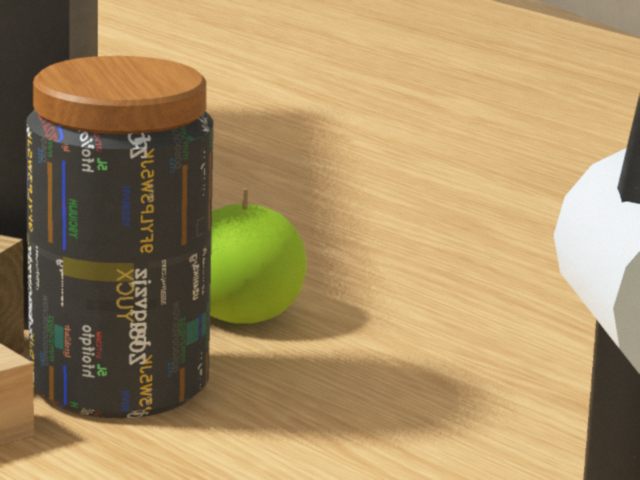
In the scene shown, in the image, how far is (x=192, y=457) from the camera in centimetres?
94.9

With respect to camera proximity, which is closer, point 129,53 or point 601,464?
point 601,464

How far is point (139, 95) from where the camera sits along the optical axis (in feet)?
3.089

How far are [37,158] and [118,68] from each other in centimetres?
5.7

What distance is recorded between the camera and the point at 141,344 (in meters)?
0.968

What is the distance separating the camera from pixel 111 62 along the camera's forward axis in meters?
0.989

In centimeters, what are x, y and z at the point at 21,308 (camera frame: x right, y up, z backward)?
(-14.0, -3.2, -104.3)

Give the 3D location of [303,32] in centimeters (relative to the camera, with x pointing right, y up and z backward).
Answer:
(-1.2, 15.3, -163.7)

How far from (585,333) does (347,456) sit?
191 millimetres

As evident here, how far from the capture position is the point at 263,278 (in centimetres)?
106.4

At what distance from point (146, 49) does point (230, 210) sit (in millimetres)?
516

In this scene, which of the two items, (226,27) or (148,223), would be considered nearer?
(148,223)

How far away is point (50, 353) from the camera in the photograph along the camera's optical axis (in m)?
0.979

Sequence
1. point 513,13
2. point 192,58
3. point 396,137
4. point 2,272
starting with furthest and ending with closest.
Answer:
point 513,13 → point 192,58 → point 396,137 → point 2,272

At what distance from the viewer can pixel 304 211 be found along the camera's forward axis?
125.7 centimetres

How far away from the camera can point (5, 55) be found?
1.031 meters

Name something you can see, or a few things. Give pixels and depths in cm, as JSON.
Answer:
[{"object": "jar", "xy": [119, 235], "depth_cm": 94.9}]

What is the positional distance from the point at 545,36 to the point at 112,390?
0.756 m
